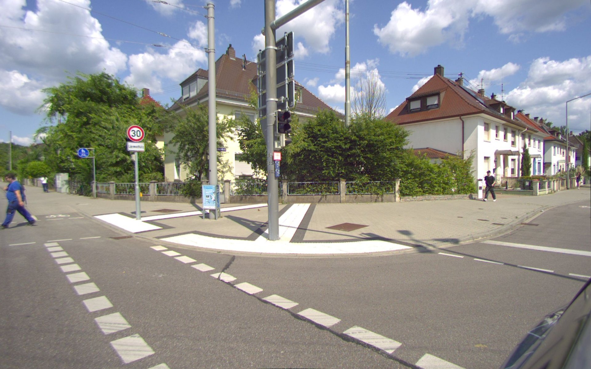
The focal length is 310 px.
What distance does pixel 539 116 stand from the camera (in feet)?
193

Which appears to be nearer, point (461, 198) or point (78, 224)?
point (78, 224)

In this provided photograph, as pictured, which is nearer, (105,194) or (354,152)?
(354,152)

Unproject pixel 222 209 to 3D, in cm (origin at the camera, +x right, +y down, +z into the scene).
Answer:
(-315, 126, 1388)

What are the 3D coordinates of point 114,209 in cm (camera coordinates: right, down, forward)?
(-833, 130, 1442)

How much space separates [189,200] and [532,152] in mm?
34519

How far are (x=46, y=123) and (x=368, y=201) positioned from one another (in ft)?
89.6

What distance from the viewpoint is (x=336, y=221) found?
34.3 ft

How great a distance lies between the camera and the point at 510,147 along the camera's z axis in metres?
30.0

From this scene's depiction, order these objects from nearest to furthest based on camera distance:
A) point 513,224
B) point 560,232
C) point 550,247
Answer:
point 550,247
point 560,232
point 513,224

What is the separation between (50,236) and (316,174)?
37.6ft

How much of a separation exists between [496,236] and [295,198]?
973 cm

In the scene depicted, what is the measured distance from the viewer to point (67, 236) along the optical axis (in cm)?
835

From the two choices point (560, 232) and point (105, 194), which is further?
point (105, 194)

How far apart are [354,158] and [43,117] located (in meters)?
25.7

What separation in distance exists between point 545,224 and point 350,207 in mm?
6960

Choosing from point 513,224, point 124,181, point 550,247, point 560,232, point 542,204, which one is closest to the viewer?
point 550,247

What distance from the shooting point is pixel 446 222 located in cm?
995

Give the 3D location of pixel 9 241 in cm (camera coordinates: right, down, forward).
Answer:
(-707, 147, 766)

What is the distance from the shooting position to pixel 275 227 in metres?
9.31

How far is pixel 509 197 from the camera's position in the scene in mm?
18733

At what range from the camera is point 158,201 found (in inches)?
685

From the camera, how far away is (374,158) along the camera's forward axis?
16363 mm
